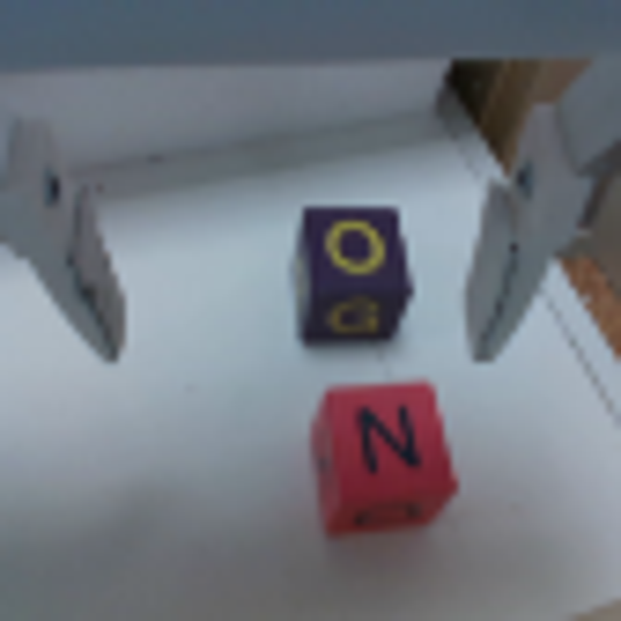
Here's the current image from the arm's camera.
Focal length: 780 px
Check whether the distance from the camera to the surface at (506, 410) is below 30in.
Yes.

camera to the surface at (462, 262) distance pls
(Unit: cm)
30.6

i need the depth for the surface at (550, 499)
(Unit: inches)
10.0

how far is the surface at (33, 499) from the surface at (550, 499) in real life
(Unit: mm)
161

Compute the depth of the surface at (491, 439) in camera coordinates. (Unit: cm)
26.2

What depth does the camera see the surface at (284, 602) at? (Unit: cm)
22.5

